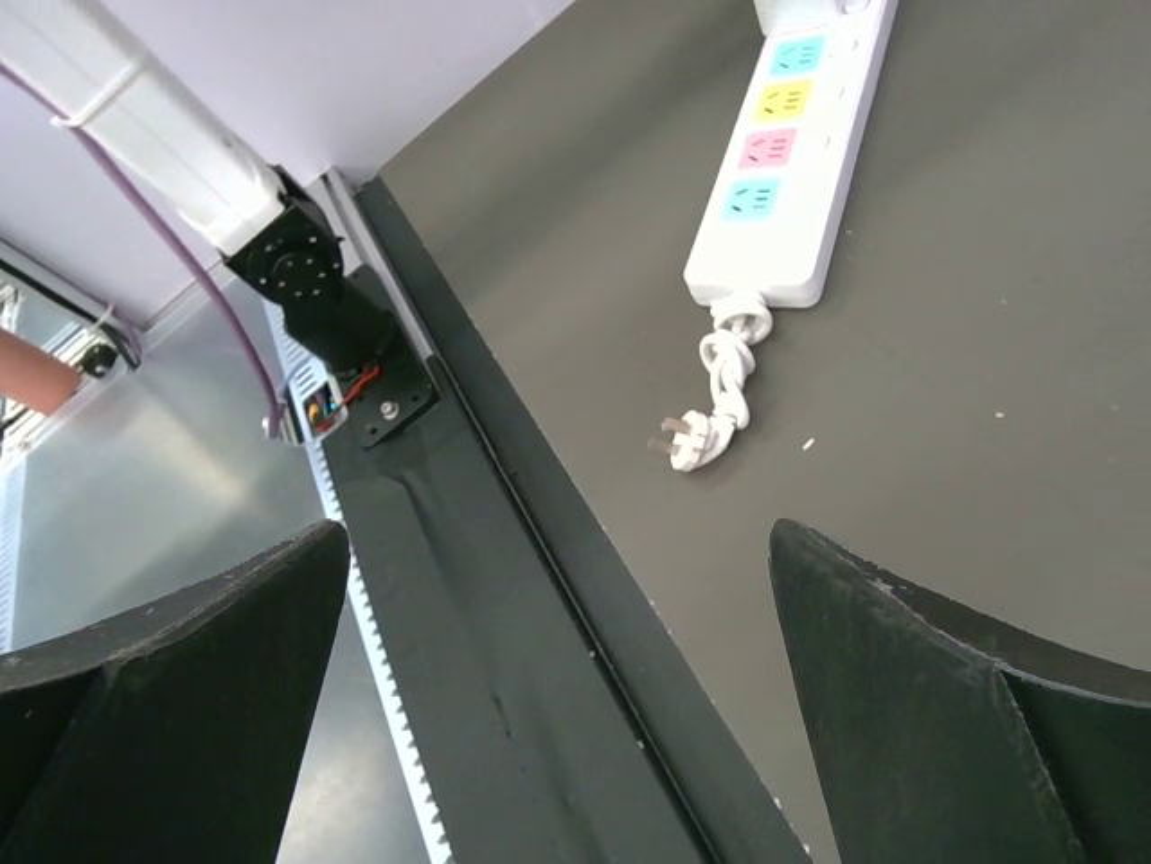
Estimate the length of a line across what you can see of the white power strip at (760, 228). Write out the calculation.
Actual size ~ 8.2 cm
Edge pixels: (705, 214), (832, 247)
Size in pixels = sqrt((832 - 705)**2 + (247 - 214)**2) = 131 px
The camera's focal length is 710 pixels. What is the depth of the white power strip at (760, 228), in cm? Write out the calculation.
Depth = focal length * actual size / size in pixels = 710 * 8.2 / 131 = 44.4 cm
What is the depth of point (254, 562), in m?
0.114
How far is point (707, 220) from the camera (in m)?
0.439
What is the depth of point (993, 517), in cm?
31.7
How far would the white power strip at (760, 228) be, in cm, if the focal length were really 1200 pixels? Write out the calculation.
Depth = focal length * actual size / size in pixels = 1200 * 8.2 / 131 = 75.1 cm
